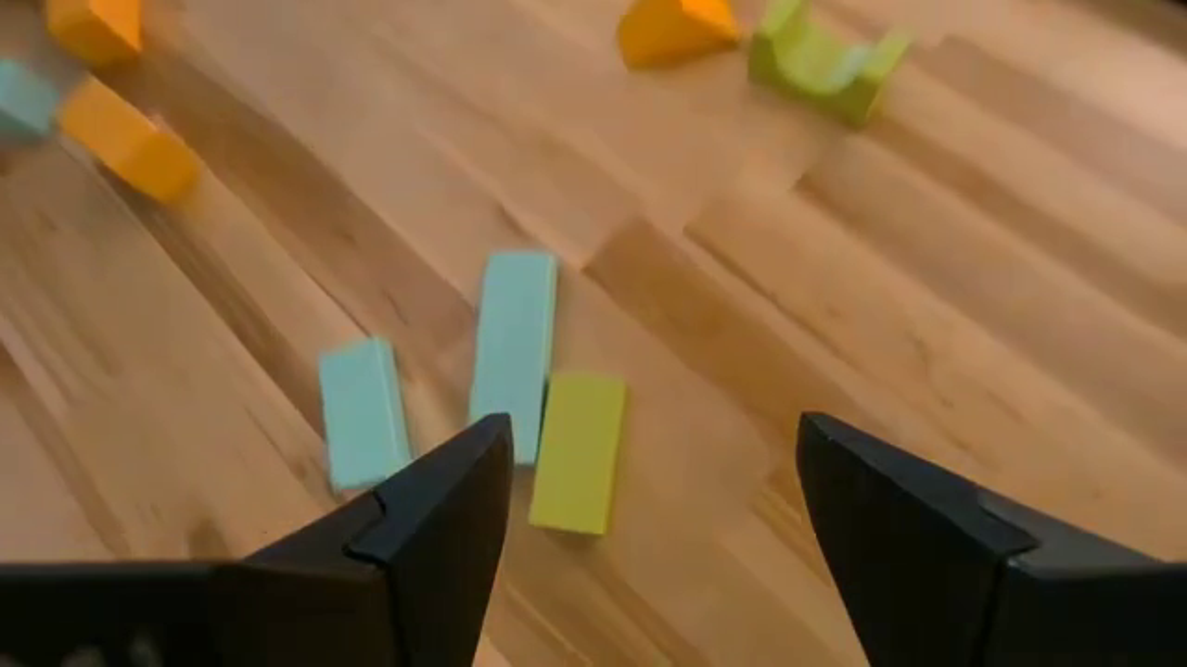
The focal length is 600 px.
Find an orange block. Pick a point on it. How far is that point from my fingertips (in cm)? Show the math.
Where the fingertips would meet: at (662, 437), depth ≈ 10.9 cm
Orange block: at (138, 149), depth ≈ 29.4 cm
Ahead = object depth - fingertip depth = 29.4 - 10.9 = 18.5 cm
Right of the fingertips ≈ -24.2 cm
Down from the fingertips ≈ -11.1 cm
Distance = sqrt(ahead^2 + right^2 + down^2) = sqrt(18.5^2 + (-24.2)^2 + (-11.1)^2) = 32.4 cm
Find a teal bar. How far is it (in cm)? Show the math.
Pixel: (512, 358)
Edge pixels: (477, 352), (549, 360)
Size in the image = sqrt((549 - 477)^2 + (360 - 352)^2) = 72 px
Actual size ≈ 3.1 cm
Distance = focal length * actual size / size in the image = 600 * 3.1 / 72 = 25.8 cm
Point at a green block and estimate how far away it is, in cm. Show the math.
Pixel: (26, 91)
Edge pixels: (29, 73), (29, 141)
Size in the image = 141 - 73 = 68 px
Actual size ≈ 3.7 cm
Distance = focal length * actual size / size in the image = 600 * 3.7 / 68 = 32.6 cm
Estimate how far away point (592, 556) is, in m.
0.237
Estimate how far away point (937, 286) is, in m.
0.253
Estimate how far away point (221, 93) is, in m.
0.331
